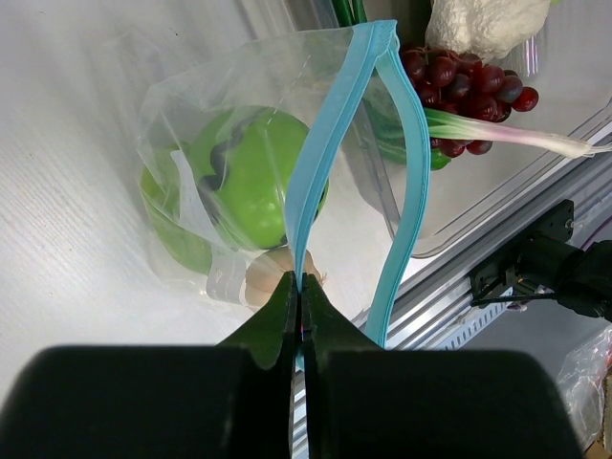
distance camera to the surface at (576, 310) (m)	0.430
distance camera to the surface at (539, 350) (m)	0.654
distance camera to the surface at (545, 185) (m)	0.503
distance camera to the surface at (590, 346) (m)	0.714
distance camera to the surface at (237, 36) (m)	0.265
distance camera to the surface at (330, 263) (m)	0.376
